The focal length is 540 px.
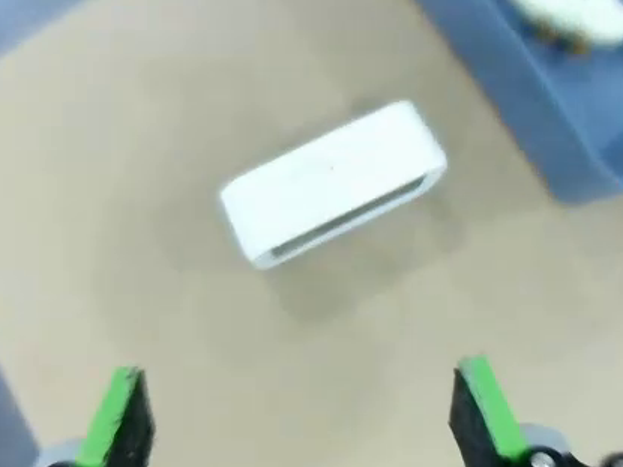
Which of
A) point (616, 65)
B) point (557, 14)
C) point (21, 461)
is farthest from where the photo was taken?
point (21, 461)

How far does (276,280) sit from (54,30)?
11.29 inches

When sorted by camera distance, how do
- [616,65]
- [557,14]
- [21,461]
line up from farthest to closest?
[21,461] > [616,65] > [557,14]

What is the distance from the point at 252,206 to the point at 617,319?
280 millimetres

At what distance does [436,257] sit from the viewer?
0.373 m

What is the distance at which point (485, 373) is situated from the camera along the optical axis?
128mm

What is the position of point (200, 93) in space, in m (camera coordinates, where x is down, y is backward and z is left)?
(-0.105, -0.396, 0.084)

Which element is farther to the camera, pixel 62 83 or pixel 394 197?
pixel 62 83

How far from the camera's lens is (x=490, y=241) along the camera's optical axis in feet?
1.223

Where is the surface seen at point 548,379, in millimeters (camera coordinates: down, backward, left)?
(105, -357, -171)

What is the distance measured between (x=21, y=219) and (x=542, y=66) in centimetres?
42.6

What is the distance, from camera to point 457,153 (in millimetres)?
383

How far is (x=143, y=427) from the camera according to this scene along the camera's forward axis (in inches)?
5.12

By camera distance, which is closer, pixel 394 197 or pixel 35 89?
pixel 394 197

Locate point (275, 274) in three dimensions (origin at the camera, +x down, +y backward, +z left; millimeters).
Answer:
(28, -375, 25)

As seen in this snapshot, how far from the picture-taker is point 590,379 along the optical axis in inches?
14.01

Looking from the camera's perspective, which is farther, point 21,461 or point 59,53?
point 21,461

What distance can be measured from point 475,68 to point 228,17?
0.637 feet

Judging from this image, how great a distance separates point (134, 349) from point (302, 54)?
0.823ft

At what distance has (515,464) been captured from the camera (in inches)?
3.75

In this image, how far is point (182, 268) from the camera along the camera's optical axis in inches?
14.87

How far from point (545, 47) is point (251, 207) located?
269mm

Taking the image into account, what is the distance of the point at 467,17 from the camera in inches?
13.10
